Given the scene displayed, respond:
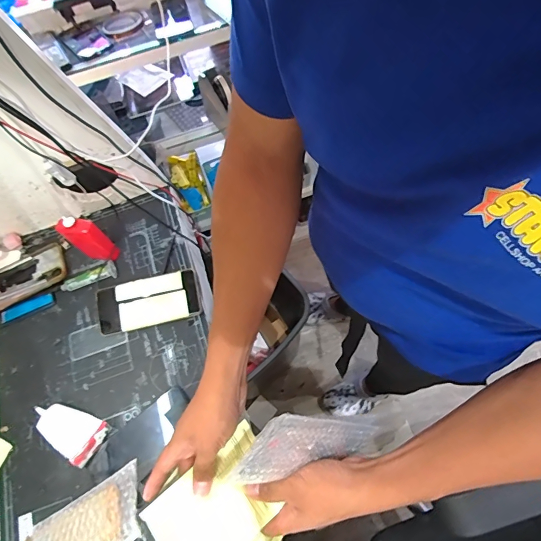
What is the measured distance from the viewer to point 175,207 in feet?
2.225

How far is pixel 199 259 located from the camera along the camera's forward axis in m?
0.749

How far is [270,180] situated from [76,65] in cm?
56.9

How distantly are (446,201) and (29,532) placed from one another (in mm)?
624

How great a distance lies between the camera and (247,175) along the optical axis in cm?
37.8

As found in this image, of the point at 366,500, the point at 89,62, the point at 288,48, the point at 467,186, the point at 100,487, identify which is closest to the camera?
the point at 467,186

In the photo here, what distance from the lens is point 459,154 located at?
0.179 meters

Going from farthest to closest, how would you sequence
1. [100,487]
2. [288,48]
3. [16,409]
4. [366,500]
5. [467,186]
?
[16,409] → [100,487] → [366,500] → [288,48] → [467,186]

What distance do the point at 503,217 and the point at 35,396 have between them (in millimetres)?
635

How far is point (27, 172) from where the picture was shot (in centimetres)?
57.8

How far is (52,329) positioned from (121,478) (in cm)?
26.4

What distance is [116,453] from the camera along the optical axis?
0.532 m

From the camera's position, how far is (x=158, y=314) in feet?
1.980

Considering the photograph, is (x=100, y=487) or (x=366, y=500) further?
(x=100, y=487)

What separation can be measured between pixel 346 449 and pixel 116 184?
1.792ft

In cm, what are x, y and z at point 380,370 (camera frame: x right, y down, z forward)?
(33.9, 30.7, 122.2)

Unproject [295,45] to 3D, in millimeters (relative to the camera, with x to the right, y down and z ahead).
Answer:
(14, -127, 217)

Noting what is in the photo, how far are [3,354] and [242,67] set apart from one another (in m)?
0.573

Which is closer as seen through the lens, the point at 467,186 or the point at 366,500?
the point at 467,186

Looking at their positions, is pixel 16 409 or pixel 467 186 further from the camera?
pixel 16 409

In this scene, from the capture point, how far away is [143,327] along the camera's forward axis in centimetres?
60.2

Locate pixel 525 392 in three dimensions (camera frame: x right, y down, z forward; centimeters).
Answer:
(22.0, 10.5, 34.4)

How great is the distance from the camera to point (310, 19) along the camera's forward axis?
198 millimetres
